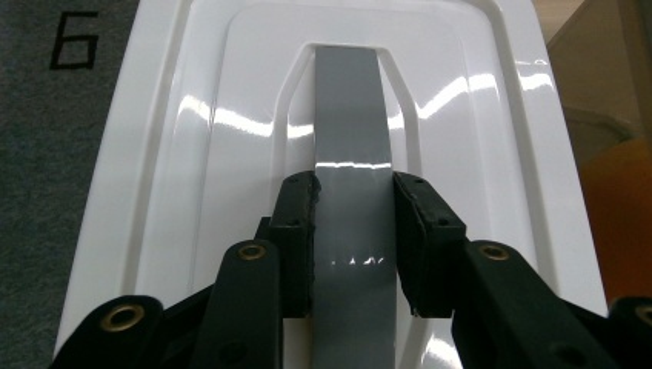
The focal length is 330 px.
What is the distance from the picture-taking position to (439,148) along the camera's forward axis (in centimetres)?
12.7

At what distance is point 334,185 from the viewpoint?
102 mm

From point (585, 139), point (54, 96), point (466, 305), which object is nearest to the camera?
point (466, 305)

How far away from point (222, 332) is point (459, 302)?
1.88 inches

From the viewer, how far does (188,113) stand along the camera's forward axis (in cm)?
12.5

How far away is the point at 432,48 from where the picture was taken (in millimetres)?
152

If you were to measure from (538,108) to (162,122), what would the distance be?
0.14 m

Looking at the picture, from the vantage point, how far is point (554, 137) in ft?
0.41

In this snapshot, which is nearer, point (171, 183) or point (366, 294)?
point (366, 294)

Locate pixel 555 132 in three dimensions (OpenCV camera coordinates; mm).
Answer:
(88, -20, 127)

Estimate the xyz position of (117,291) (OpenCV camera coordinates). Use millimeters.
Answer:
(-59, 30, 93)

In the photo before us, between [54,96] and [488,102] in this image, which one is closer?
[488,102]

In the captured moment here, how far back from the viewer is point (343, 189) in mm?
102

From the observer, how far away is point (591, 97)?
0.28 metres

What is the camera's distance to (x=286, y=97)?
0.455 ft

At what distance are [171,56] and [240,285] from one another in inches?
4.05

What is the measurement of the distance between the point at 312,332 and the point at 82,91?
1112 millimetres
